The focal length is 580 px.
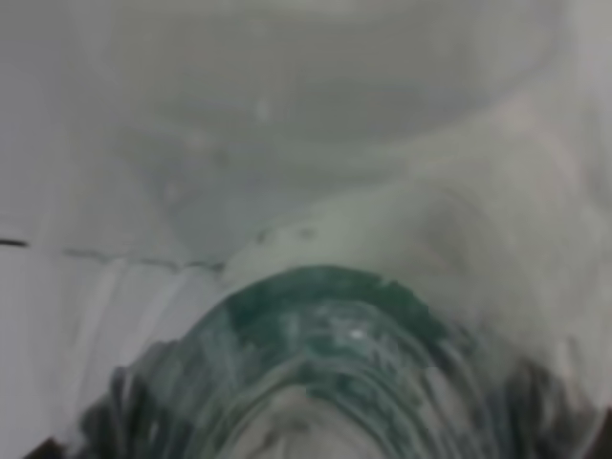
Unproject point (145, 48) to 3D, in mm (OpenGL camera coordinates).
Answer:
(-79, 88, -290)

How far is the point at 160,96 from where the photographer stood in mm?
292

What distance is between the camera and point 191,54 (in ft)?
0.951

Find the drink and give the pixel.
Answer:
(325, 354)

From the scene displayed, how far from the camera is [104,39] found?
292 mm

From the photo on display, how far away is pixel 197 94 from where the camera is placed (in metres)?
0.289

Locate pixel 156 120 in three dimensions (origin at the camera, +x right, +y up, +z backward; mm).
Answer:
(-74, 53, -291)

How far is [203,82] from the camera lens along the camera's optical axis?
0.289m

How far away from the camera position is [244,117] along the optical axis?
0.286m

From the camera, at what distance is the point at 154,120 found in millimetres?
291

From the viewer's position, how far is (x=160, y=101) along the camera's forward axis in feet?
0.957
